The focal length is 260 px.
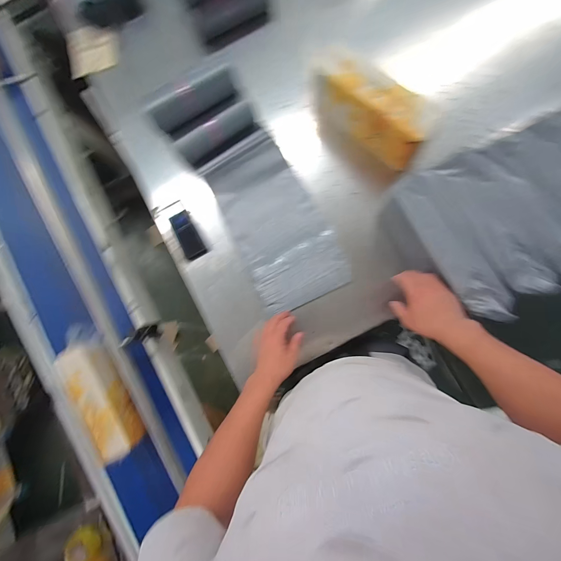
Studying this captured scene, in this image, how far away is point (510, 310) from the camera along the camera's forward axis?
48.9 cm

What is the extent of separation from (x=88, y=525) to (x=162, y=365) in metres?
1.05

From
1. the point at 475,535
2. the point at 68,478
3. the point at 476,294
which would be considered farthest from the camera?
the point at 68,478

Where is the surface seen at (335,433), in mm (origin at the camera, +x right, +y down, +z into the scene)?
(58, 162, 279)

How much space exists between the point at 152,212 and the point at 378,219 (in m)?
0.62

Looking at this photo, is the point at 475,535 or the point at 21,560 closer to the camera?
the point at 475,535

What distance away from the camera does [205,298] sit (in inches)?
27.36

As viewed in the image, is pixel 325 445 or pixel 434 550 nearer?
pixel 434 550

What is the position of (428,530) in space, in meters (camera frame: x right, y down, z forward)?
(0.096, 0.162, 0.171)

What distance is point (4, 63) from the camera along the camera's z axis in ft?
3.12

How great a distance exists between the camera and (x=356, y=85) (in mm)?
600

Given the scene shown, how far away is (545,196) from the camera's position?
1.677ft

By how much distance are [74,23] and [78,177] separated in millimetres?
479

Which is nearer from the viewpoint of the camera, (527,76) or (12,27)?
(527,76)

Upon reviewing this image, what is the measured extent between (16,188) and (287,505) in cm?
134.5

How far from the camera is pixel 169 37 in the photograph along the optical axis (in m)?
0.83

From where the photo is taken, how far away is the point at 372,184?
0.71 m

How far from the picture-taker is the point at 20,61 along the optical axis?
0.98 m

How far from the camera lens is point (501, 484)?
0.18m

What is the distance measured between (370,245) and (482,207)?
24.9 centimetres

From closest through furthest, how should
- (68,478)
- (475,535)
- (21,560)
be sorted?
1. (475,535)
2. (21,560)
3. (68,478)

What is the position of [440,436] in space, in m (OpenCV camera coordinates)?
(0.141, 0.138, 0.233)

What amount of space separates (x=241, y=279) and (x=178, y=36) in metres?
0.81
